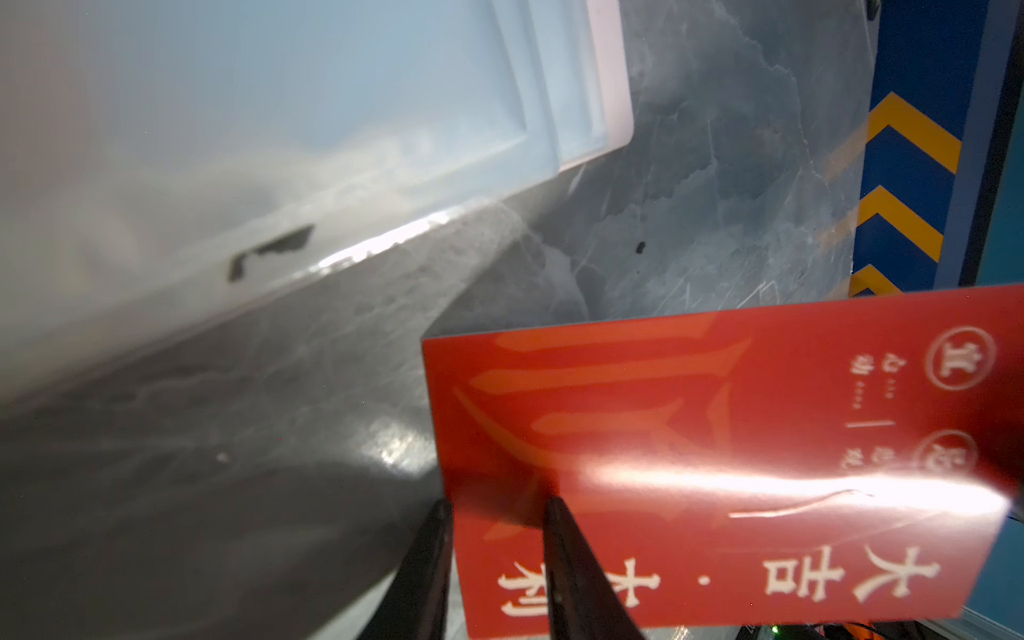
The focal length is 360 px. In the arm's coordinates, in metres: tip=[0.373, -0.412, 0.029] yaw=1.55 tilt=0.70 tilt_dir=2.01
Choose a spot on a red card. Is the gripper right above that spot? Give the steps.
Red card: at (755, 447)
Where the gripper would land: (500, 516)
Offset right in the picture ~ 0.052 m
Offset up in the picture ~ 0.018 m
Picture right, in the arm's axes = (cos(yaw), sin(yaw)) = (cos(1.55), sin(1.55)) = (0.021, 1.000)
Picture up, in the arm's axes = (-sin(yaw), cos(yaw)) = (-1.000, 0.021)
Move = offset right * picture right + offset up * picture up = 0.052 * (0.021, 1.000) + 0.018 * (-1.000, 0.021) = (-0.017, 0.052) m
Goal = tip + move = (0.373, -0.412) + (-0.017, 0.052) = (0.356, -0.360) m
Length of the move = sqrt((-0.017)**2 + 0.052**2) = 0.055 m
Lined up (within 0.02 m)? 0.055 >= 0.02, so no
